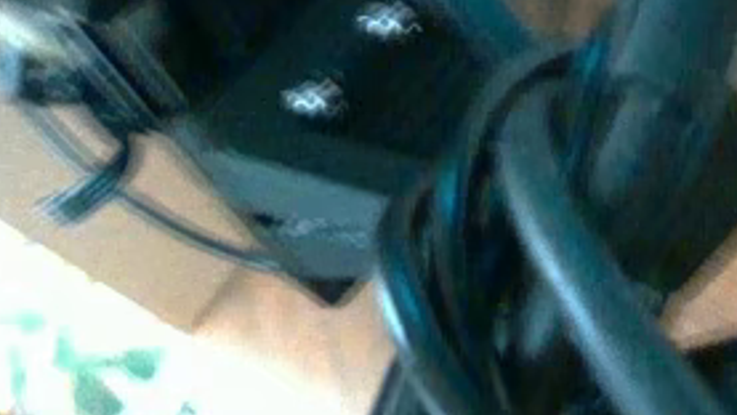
How far back from the lens is the spot at pixel (291, 214)? Report lengths in mm. A rough figure will do.
170mm
How far back from the lens is the spot at pixel (123, 251)? Report lengths in mm. A rough figure will do.
851mm
How far back from the lens is the spot at pixel (118, 344)? Report lengths in mm. A rough figure will do.
2574mm
How far back from the lens is the spot at pixel (341, 277)? Report lengths in mm. A rough figure will do.
190mm
How far back from the lens is the spot at pixel (6, 280)? Report lengths in mm. A rough figure will do.
2468mm
How far back from the lens is the spot at pixel (546, 339)? Report lengths in mm. A rough figure will do.
74mm
Length of the straight line joining the spot at pixel (118, 344) and the spot at pixel (123, 251)? Report lengths in mm. A rough figure will do.
1834mm
